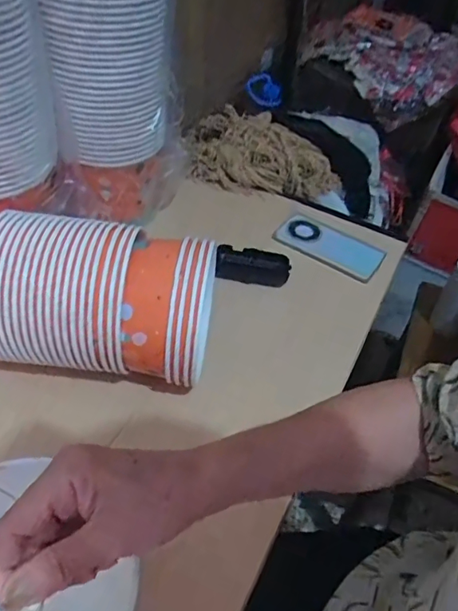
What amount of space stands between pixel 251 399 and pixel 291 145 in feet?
1.510

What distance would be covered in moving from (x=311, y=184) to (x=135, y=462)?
0.709m

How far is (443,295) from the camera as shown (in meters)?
0.921

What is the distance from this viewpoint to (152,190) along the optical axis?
75.0 cm

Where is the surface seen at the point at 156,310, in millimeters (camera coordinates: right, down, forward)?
(-72, 5, 504)

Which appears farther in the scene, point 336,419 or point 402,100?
point 402,100

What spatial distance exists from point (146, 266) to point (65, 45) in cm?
26.4

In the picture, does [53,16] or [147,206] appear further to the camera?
[147,206]

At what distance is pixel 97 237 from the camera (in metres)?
0.546

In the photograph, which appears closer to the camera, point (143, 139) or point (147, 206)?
point (143, 139)

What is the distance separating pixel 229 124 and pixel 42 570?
2.627 ft

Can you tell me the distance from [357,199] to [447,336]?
1.114 ft

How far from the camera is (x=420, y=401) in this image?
0.402 m

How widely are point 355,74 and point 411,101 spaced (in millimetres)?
212

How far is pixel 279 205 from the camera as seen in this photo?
86.8 centimetres

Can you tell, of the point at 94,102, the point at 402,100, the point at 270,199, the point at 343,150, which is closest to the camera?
the point at 94,102

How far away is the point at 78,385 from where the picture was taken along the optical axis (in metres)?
0.582

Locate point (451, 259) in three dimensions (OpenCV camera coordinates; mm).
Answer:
(593, -123, 1362)

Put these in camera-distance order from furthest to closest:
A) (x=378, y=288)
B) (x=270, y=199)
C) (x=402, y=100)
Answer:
1. (x=402, y=100)
2. (x=270, y=199)
3. (x=378, y=288)

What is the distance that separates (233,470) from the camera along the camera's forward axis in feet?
1.089

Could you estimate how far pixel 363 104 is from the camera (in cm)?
146.8

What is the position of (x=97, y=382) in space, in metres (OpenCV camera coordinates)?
(-0.152, 0.089, 0.588)

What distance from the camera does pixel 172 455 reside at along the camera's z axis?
0.323 meters
